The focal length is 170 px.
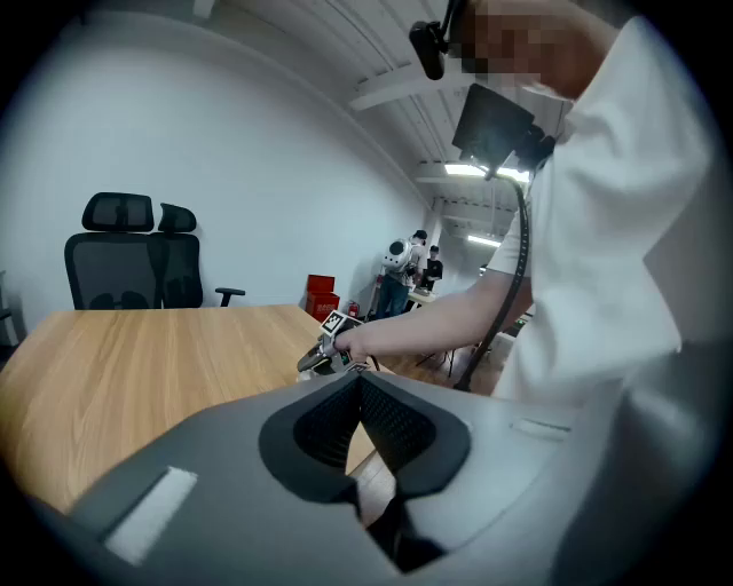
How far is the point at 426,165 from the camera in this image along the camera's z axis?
77.55 inches

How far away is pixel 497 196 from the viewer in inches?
81.15

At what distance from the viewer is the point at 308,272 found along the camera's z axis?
1.698m

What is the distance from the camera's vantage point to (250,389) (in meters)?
0.324

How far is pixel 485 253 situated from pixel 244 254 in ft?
17.670

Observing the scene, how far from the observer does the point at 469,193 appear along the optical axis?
2.330 meters

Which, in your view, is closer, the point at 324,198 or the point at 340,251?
the point at 324,198

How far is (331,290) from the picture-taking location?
78.15 inches

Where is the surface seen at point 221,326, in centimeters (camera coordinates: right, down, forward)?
(-51.7, 12.2, 50.4)

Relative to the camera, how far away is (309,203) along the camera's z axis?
4.660 ft

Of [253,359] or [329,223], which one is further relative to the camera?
[329,223]

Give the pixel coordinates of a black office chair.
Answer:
(135,264)

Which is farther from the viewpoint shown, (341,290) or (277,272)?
(341,290)

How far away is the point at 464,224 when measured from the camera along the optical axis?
3.573 metres

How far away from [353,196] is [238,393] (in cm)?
190.4

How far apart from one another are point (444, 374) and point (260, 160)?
9.075ft

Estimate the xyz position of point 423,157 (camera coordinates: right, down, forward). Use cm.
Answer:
(73.9, -179.2, 188.4)

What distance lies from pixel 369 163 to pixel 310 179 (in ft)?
2.525
